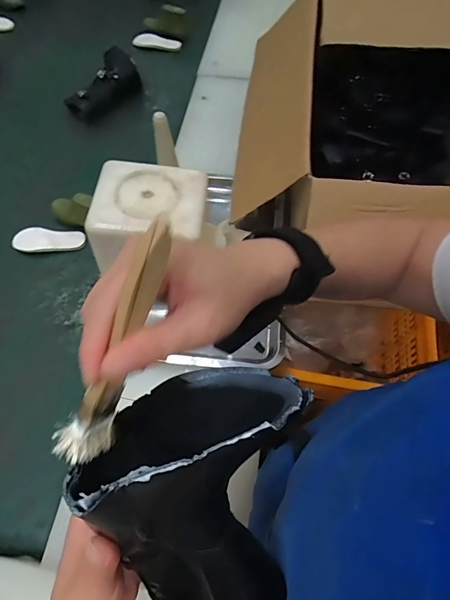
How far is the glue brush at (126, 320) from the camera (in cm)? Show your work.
Edges: (168, 223), (64, 460)
True span across the view ≈ 12.8 cm
Span in pixels = √((168 − 64)² + (460 − 223)²) = 259 px
Focal length ≈ 380 px
Depth = focal length × true span / span in pixels = 380 × 12.8 / 259 = 18.8 cm
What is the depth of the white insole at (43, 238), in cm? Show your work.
Edges: (12, 240), (85, 240)
True span across the view ≈ 14.1 cm
Span in pixels = 85 − 12 = 73 px
Depth = focal length × true span / span in pixels = 380 × 14.1 / 73 = 73.4 cm
